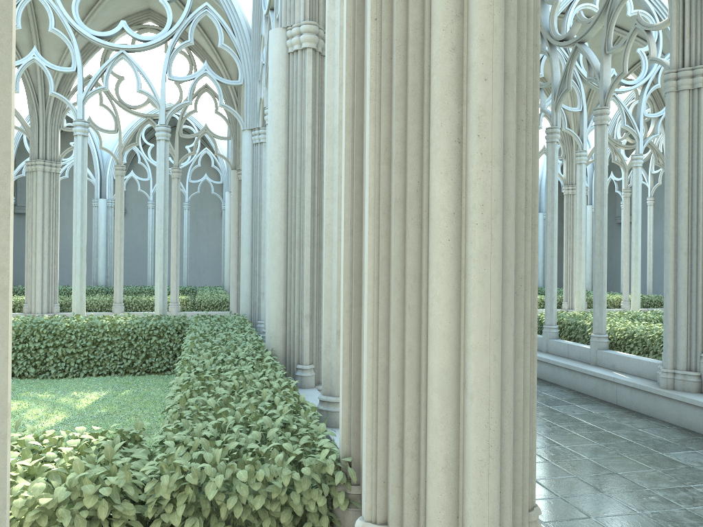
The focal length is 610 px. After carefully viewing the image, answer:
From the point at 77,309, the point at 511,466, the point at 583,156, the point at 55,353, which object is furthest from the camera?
the point at 583,156

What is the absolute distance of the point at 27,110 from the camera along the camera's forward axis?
22937 millimetres

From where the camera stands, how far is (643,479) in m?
5.06

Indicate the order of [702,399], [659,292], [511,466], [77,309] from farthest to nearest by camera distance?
1. [659,292]
2. [77,309]
3. [702,399]
4. [511,466]

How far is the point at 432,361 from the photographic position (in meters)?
2.15

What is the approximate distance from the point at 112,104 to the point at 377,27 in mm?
13689

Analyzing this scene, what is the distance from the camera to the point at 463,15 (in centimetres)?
213

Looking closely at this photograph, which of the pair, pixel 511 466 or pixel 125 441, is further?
pixel 125 441

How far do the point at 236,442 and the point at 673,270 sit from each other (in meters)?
6.08

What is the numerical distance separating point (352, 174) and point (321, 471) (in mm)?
1305

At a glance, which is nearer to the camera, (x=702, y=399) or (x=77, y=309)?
(x=702, y=399)

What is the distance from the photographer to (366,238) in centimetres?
229

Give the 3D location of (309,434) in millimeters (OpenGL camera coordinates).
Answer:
(-211, -852, -3040)

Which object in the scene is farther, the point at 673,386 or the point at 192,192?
the point at 192,192

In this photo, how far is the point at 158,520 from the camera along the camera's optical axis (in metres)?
2.44

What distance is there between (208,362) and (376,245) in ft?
10.1

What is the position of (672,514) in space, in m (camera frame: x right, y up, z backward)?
(2.29, -1.79, -4.34)

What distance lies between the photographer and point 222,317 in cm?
976

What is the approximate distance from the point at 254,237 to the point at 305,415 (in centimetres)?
730

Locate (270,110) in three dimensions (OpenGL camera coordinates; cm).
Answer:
(-79, 151, -598)

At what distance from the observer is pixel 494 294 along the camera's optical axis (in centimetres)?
207

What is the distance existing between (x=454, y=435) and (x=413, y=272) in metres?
0.59

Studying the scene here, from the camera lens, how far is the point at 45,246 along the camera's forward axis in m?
13.8
